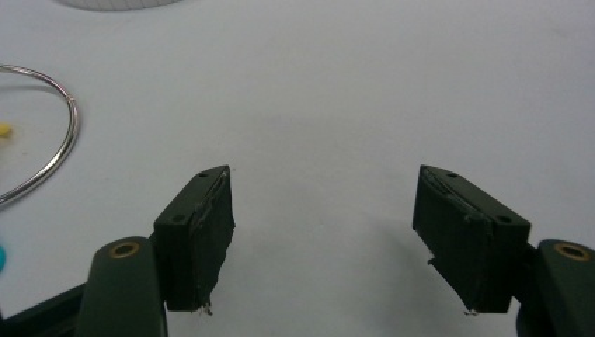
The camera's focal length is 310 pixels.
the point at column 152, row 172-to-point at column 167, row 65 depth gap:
4.1 centimeters
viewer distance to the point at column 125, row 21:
20.5 centimeters
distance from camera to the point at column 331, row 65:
17.5 centimeters
